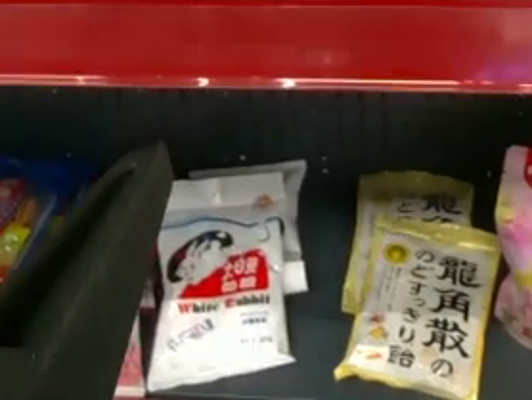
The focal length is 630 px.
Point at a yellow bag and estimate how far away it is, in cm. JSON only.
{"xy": [414, 351], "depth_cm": 58.7}
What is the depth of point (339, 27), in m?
0.257
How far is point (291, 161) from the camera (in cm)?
76.1
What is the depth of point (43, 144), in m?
0.766
